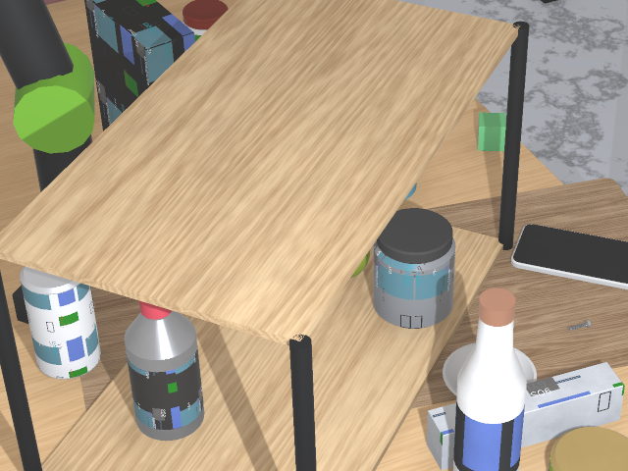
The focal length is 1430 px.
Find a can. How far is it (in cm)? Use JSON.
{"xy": [61, 324], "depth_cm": 141.1}
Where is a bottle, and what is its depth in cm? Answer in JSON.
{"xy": [164, 373], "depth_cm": 132.4}
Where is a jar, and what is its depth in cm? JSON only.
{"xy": [414, 269], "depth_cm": 144.1}
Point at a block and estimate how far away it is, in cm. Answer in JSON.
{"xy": [492, 131], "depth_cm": 174.3}
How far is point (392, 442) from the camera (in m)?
1.38
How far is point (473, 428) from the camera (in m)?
1.25
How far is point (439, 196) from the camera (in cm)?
169.0
